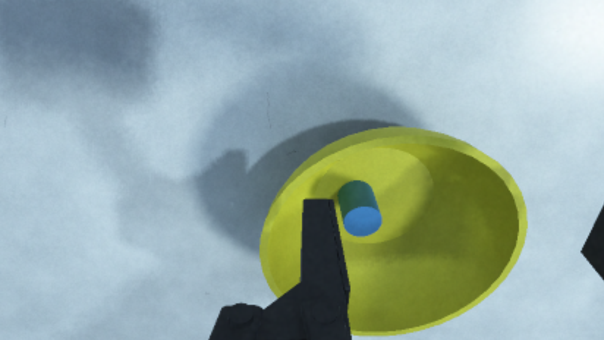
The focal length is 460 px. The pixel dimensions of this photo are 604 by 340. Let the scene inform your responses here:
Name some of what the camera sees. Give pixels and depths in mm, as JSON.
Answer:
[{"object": "bowl", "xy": [421, 235], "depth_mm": 214}, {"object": "cap", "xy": [359, 208], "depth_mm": 184}]

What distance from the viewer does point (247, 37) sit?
0.17 metres

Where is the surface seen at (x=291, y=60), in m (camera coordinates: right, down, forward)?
(-0.004, -0.041, 0.172)

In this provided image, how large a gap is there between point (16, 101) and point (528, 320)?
272mm

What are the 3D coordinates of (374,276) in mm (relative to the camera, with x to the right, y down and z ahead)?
(33, 49, 216)

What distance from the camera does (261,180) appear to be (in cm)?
20.1

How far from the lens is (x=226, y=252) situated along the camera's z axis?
22.2cm

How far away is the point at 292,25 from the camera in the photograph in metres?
0.17

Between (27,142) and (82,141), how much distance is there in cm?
2.3

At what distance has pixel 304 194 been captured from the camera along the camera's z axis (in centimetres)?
19.5

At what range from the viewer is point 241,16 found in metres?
0.16

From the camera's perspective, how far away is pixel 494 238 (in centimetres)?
19.0

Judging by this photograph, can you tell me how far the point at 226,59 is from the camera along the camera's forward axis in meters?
0.17
